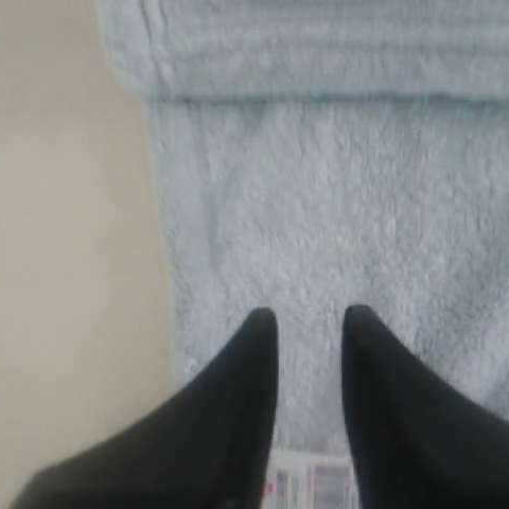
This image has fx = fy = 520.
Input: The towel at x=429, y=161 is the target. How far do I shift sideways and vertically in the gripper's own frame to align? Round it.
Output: Right 0.04 m, then up 0.03 m
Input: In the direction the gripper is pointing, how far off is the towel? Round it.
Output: 0.09 m
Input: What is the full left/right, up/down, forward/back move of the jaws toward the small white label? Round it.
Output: Left 0.00 m, then down 0.09 m, then forward 0.05 m
